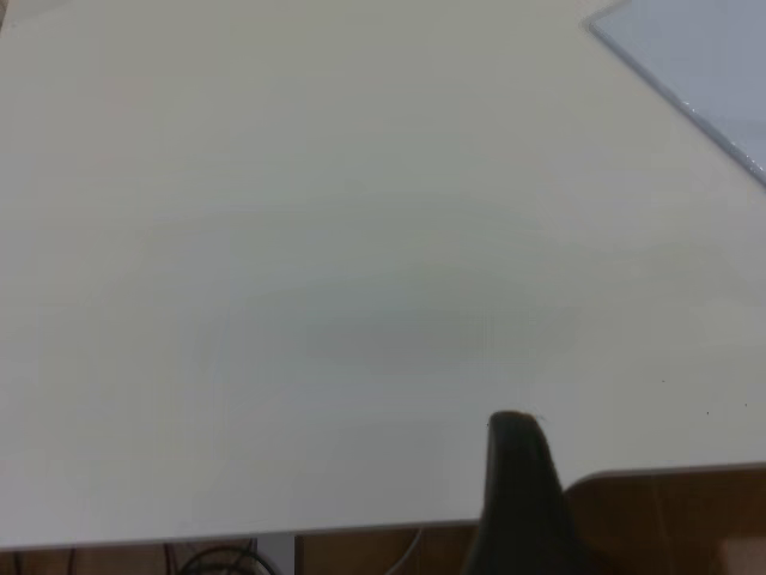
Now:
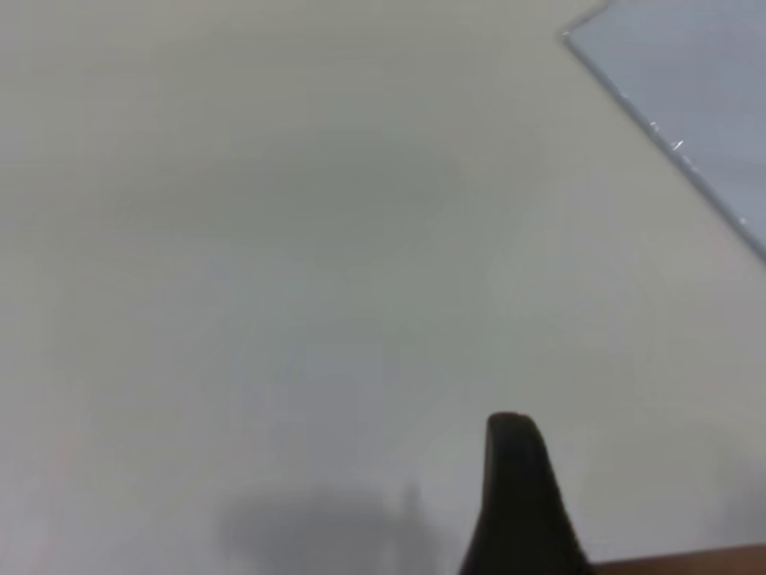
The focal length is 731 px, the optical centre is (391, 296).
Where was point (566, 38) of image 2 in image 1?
[590, 26]
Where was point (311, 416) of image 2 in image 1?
[348, 330]
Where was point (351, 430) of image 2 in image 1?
[385, 344]
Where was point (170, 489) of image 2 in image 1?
[214, 389]
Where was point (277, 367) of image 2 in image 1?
[317, 288]
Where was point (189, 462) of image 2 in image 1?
[233, 367]
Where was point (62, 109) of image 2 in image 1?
[140, 80]
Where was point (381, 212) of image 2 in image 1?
[417, 161]
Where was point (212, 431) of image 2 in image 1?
[255, 341]
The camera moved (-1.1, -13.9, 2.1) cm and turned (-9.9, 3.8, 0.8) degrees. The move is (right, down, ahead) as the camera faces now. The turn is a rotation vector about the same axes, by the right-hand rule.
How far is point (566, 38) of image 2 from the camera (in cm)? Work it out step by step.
Same point in image 1: (590, 26)
Lens distortion: small
Corrected for the turn = (590, 26) rotated by (9.9, -3.8, -0.8) degrees = (548, -126)
Parallax in y = -126 − 38 = -164 px
Pixels from centre = -126 − 296 = -422 px
Depth = (focal length × move down − pixels from centre × move ahead) ÷ parallax = (731 × (-13.9) − (-422) × 2.1) ÷ (-164) = (-10160.9 − (-886.2)) ÷ (-164) = -9274.7 ÷ (-164) = 56.6 cm
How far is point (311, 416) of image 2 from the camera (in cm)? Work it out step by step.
Same point in image 1: (348, 330)
Lens distortion: small
Corrected for the turn = (348, 330) rotated by (9.9, -3.8, -0.8) degrees = (298, 204)
Parallax in y = 204 − 416 = -212 px
Pixels from centre = 204 − 296 = -92 px
Depth = (focal length × move down − pixels from centre × move ahead) ÷ parallax = (731 × (-13.9) − (-92) × 2.1) ÷ (-212) = (-10160.9 − (-193.2)) ÷ (-212) = -9967.7 ÷ (-212) = 47.0 cm
